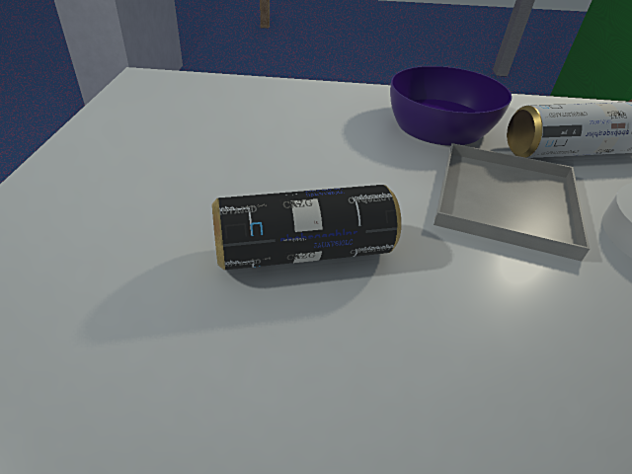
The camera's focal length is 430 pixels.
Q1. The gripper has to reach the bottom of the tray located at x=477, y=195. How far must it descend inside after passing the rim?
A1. 0.012 m

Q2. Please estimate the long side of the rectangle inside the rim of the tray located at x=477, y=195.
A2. 0.124 m

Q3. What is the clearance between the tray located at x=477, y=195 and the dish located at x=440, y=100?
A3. 0.011 m

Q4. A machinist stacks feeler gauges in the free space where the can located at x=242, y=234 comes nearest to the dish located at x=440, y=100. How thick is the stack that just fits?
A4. 0.154 m

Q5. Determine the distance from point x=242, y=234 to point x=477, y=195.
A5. 0.240 m

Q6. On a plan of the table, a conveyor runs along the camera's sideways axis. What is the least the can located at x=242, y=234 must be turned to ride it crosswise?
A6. 74 deg

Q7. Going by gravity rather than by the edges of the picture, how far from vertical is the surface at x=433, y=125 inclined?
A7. 16 deg

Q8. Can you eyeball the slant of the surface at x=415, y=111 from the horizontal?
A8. 83 deg

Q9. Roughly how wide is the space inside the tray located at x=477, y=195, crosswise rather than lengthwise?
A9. 0.111 m

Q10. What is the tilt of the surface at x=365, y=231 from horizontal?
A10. 67 deg

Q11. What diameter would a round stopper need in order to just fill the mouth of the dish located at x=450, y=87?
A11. 0.127 m

